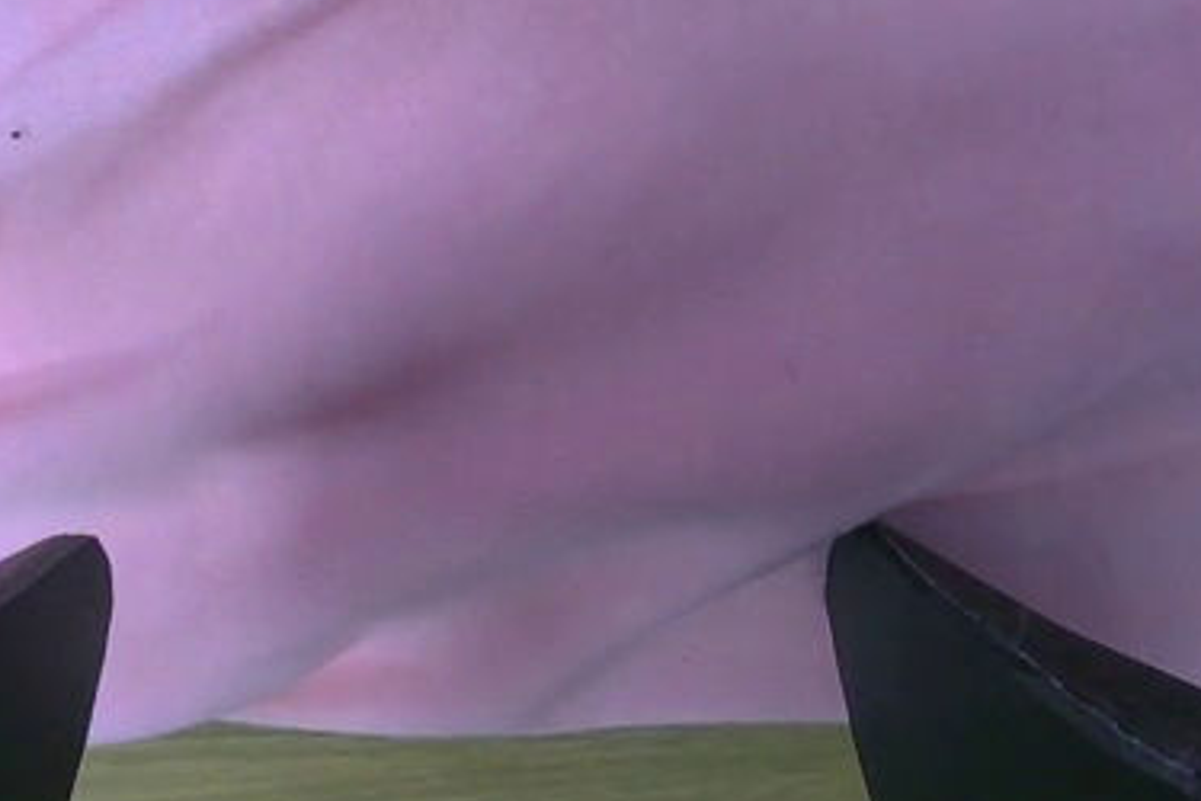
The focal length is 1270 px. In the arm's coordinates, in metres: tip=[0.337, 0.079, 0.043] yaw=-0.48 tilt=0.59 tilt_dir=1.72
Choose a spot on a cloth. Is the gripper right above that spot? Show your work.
Cloth: pixel (443, 129)
Spot straight below the gripper: (512, 498)
Gap right in the image ≈ -0.007 m
Gap up in the image ≈ 0.047 m
Image right, in the arm's axes = (cos(yaw), sin(yaw)) = (cos(-0.48), sin(-0.48)) = (0.887, -0.462)
Image up, in the arm's axes = (-sin(yaw), cos(yaw)) = (0.462, 0.887)
Move = gap right · image right + gap up · image up = -0.007 · (0.887, -0.462) + 0.047 · (0.462, 0.887) = (0.016, 0.045) m
New position = tip + move = (0.337, 0.079) + (0.016, 0.045) = (0.353, 0.124) m
Length of the move = √(0.016² + 0.045²) = 0.048 m
Lined up (within 0.02 m)? 0.048 ≥ 0.02, so no
